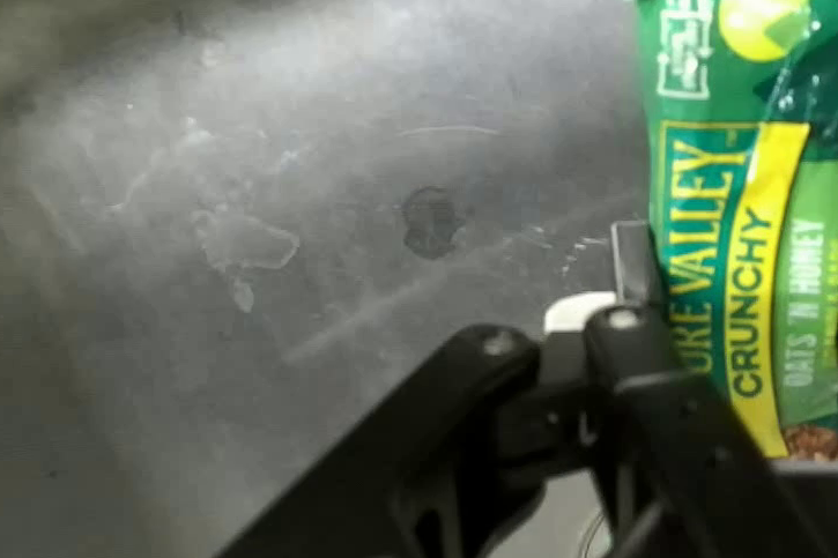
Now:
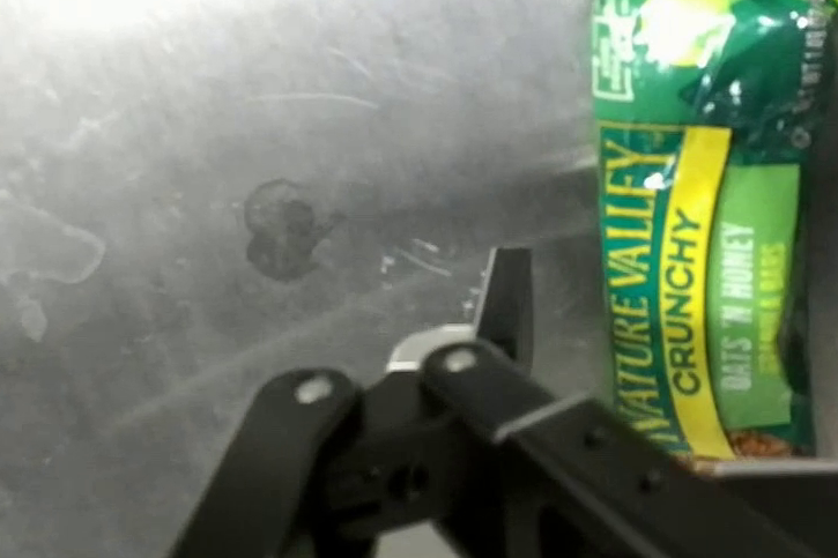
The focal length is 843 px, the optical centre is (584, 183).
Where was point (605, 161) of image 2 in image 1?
[672, 163]
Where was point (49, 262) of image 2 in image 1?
[258, 255]
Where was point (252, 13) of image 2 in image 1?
[409, 73]
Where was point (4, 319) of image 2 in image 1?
[223, 297]
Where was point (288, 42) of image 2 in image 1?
[435, 91]
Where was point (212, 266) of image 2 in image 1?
[378, 251]
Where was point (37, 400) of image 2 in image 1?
[247, 355]
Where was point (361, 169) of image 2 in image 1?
[487, 177]
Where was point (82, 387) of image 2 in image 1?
[281, 344]
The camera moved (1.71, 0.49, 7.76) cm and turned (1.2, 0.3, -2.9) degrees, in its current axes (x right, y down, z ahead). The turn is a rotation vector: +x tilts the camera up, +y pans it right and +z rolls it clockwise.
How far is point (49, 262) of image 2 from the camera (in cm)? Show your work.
In image 1: (258, 255)
Lens distortion: small
Corrected for the turn = (258, 255) rotated by (-1.2, -0.3, 2.9) degrees = (249, 256)
Shift in x = 249 - 49 = 200 px
Pixels from centre = 249 - 584 = -335 px
Depth = (focal length × move right - pixels from centre × move ahead) / shift = (843 × 1.71 - (-335) × 7.76) / 200 = (1441.53 - (-2599.6)) / 200 = 4041.13 / 200 = 20.2 cm
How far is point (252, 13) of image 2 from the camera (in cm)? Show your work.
In image 1: (409, 73)
Lens distortion: small
Corrected for the turn = (409, 73) rotated by (-1.2, -0.3, 2.9) degrees = (410, 82)
Shift in x = 410 - 252 = 158 px
Pixels from centre = 410 - 584 = -174 px
Depth = (focal length × move right - pixels from centre × move ahead) / shift = (843 × 1.71 - (-174) × 7.76) / 158 = (1441.53 - (-1350.24)) / 158 = 2791.77 / 158 = 17.7 cm
